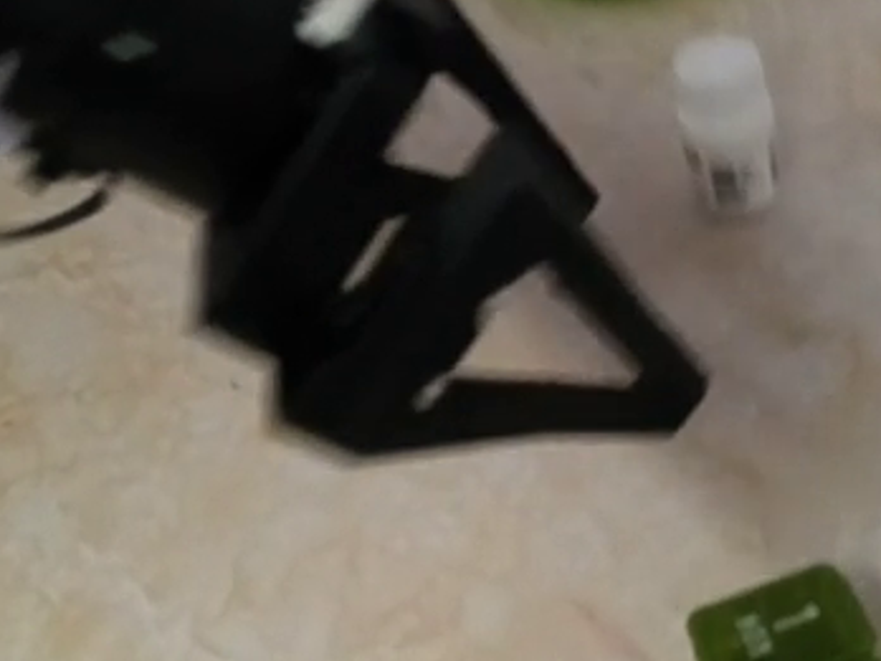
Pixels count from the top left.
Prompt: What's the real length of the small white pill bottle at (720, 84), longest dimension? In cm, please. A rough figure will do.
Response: 6

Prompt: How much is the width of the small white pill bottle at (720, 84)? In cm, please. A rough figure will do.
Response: 3

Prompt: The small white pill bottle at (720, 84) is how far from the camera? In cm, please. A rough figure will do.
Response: 42

